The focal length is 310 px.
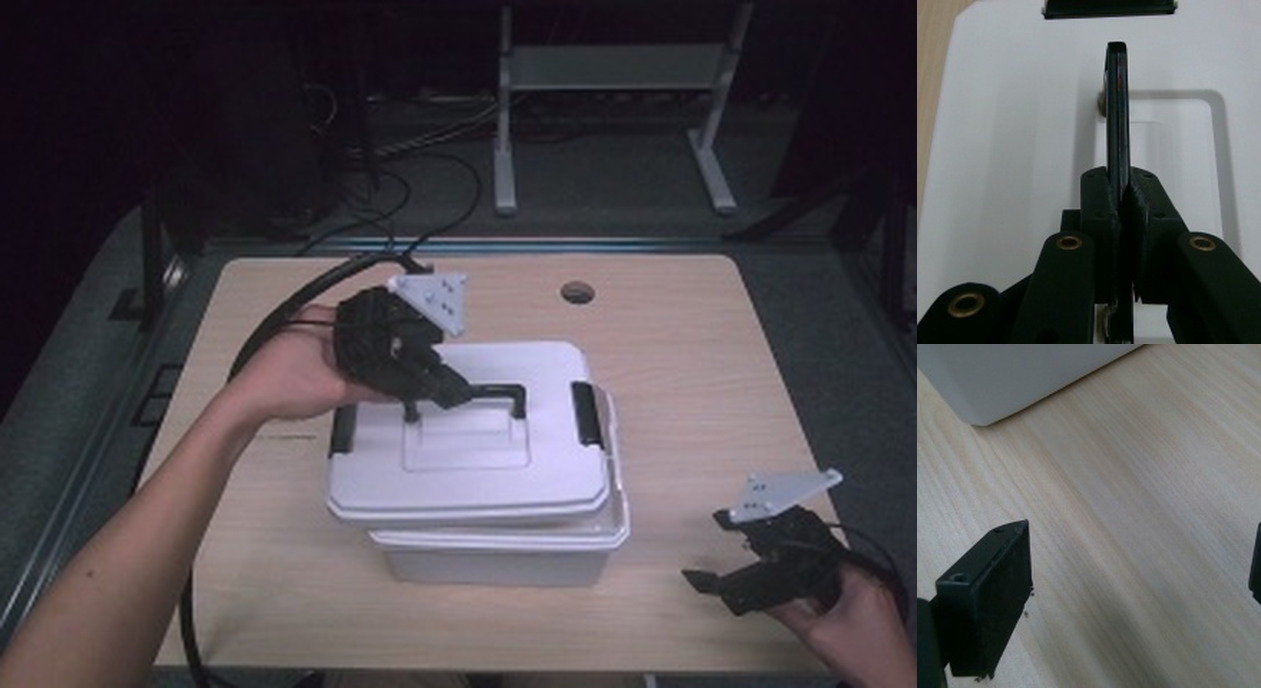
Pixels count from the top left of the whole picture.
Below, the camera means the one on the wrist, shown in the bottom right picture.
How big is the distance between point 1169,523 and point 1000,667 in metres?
0.097

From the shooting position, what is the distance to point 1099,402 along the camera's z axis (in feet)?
0.571

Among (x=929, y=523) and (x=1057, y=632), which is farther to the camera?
(x=929, y=523)

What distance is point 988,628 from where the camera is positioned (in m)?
0.071

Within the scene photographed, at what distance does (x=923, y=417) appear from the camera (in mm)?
178

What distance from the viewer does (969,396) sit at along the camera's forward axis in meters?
0.141

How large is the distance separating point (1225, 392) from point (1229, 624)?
0.126m

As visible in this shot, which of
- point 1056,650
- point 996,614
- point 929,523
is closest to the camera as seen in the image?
point 996,614

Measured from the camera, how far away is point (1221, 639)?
0.424 ft

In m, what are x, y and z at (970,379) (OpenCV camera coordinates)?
(-0.049, -0.057, 0.134)

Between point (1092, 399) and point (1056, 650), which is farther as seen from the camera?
point (1092, 399)

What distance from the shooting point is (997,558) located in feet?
0.250

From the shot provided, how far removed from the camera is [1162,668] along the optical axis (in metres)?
0.127

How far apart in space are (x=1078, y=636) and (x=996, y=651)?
0.208 ft

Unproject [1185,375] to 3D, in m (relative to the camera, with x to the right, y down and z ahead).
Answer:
(0.057, -0.082, 0.177)

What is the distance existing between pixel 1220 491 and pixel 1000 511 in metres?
0.109

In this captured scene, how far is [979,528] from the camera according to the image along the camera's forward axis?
15.3 centimetres
